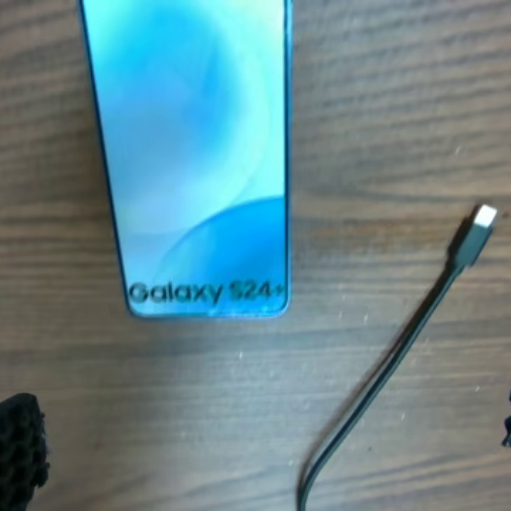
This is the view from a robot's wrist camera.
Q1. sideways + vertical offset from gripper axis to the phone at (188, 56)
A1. Left: 0.028 meters / up: 0.064 meters

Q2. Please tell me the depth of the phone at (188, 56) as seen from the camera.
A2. 0.170 meters

